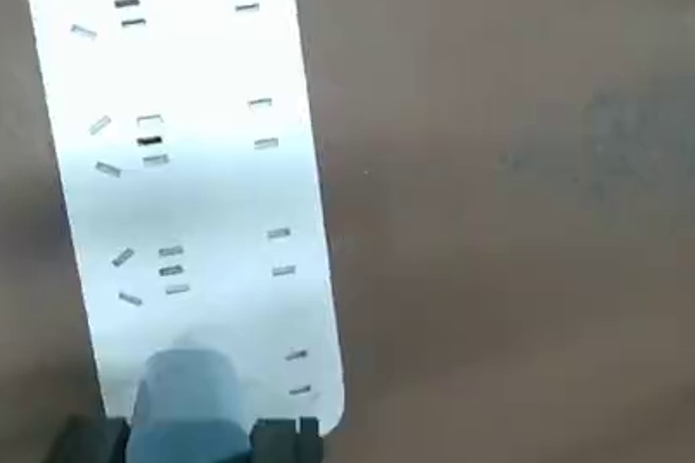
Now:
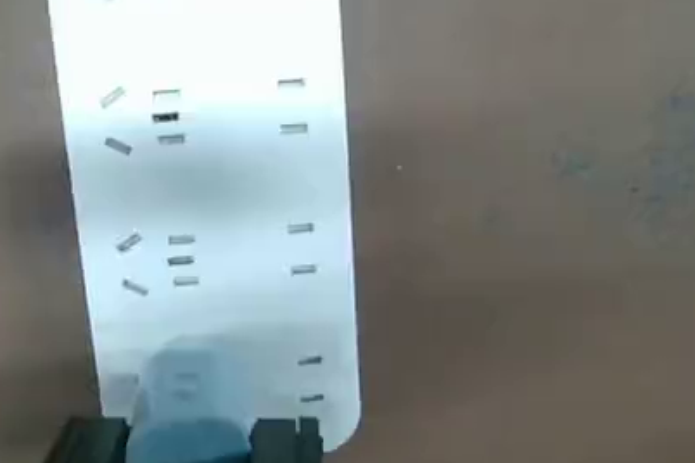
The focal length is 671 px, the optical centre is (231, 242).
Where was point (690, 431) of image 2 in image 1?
[647, 398]
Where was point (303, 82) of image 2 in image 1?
[270, 101]
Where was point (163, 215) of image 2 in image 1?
[152, 230]
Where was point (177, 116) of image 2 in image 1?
[160, 140]
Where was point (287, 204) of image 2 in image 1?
[265, 212]
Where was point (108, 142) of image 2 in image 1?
[98, 166]
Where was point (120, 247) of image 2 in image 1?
[114, 262]
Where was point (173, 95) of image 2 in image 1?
[156, 120]
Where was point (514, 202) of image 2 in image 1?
[469, 199]
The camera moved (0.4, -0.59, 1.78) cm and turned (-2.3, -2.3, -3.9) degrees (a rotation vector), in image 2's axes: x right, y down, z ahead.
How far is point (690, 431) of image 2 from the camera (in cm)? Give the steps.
Same point in image 1: (647, 398)
Lens distortion: small
Without the rotation = (647, 398) rotated by (2.3, 2.3, 3.9) degrees = (670, 403)
Disparity in y = 403 − 431 = -28 px
Pixels from centre = 403 − 242 = 161 px
Depth = (focal length × move down − pixels from centre × move ahead) ÷ disparity = (671 × (-0.59) − 161 × 1.78) ÷ (-28) = (-395.89 − 286.58) ÷ (-28) = -682.47 ÷ (-28) = 24.4 cm
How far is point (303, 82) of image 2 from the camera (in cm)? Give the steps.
Same point in image 1: (270, 101)
Lens distortion: small
Without the rotation = (270, 101) rotated by (2.3, 2.3, 3.9) degrees = (308, 76)
Disparity in y = 76 − 82 = -6 px, too small to triangulate
Depth ≈ 19.1 cm
